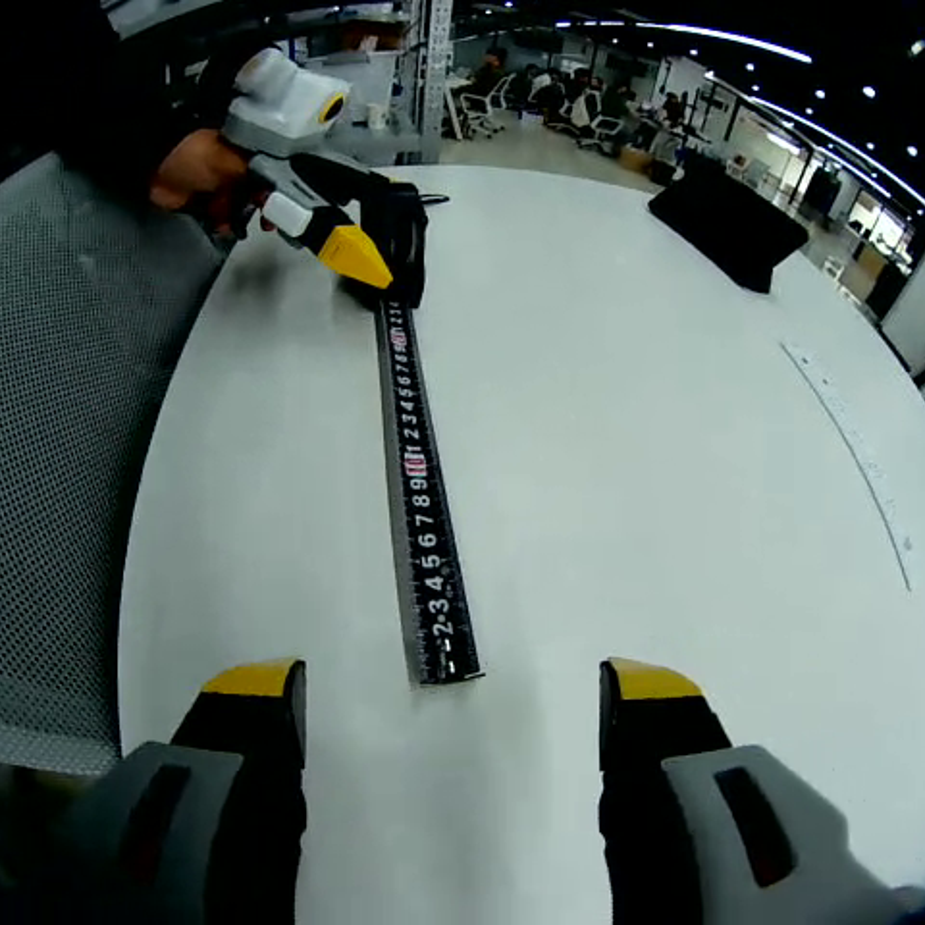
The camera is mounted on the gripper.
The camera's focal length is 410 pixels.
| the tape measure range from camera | 6.1 inches |
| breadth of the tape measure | 1.0 inches |
